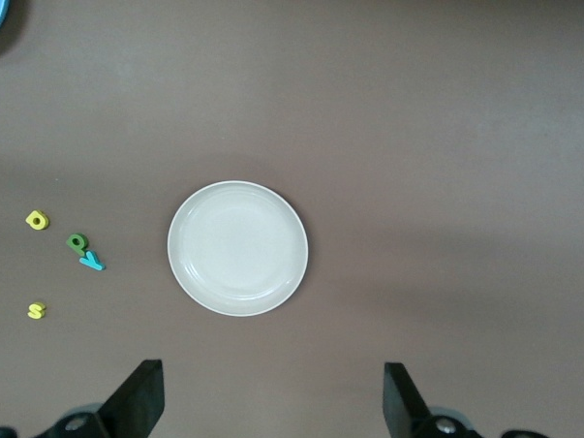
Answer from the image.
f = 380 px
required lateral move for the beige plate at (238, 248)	Left.
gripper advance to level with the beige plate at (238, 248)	38.5 centimetres.
